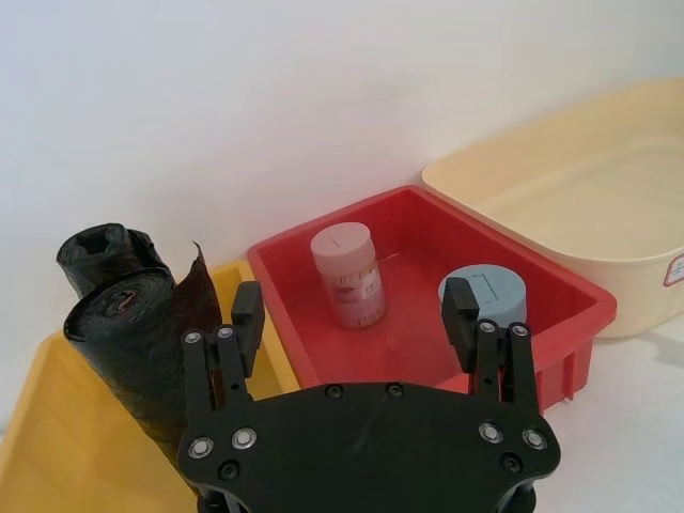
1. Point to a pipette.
No pipette in view.
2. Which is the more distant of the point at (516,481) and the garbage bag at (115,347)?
garbage bag at (115,347)
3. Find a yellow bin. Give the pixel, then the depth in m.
(32,449), 0.272m
